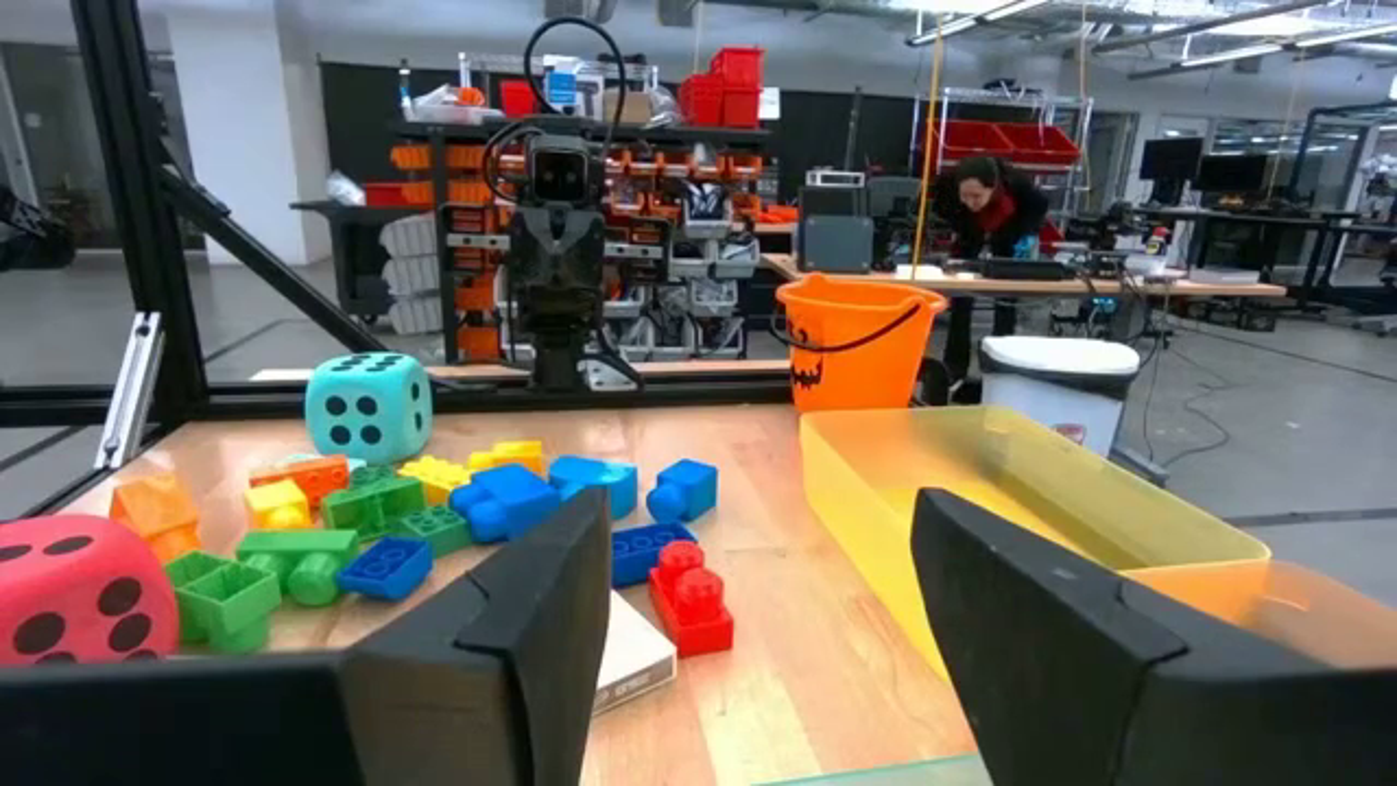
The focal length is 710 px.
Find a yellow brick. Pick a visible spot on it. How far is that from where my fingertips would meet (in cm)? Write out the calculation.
Where the fingertips would meet: at (770, 516), depth ≈ 10.9 cm
Yellow brick: at (278, 509), depth ≈ 44.7 cm
Forward = object depth - fingertip depth = 44.7 - 10.9 = 33.8 cm
Right of the fingertips ≈ -28.1 cm
Down from the fingertips ≈ 5.4 cm
Straight-line distance = √(forward² + right² + down²) = √(33.8² + (-28.1)² + 5.4²) = 44.3 cm
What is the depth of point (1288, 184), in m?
4.867
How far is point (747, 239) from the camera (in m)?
2.311
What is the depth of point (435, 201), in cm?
246.5
